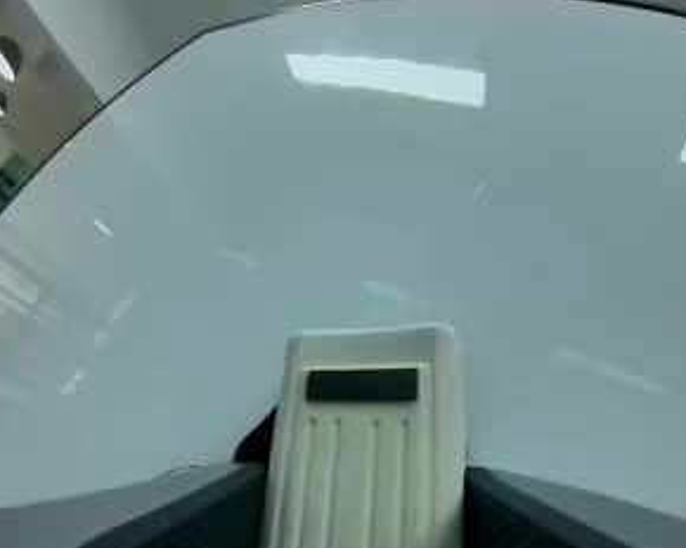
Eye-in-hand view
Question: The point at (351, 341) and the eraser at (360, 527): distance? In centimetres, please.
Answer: It comes to 4.9 cm.

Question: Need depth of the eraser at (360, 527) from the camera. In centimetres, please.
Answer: The eraser at (360, 527) sits about 7.0 cm away.

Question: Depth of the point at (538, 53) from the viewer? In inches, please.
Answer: 9.7 in or so.

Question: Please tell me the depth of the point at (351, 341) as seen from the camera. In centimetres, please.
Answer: The depth is 10.0 cm.

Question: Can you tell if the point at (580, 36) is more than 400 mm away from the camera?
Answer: No

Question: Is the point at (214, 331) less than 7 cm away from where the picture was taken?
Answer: No

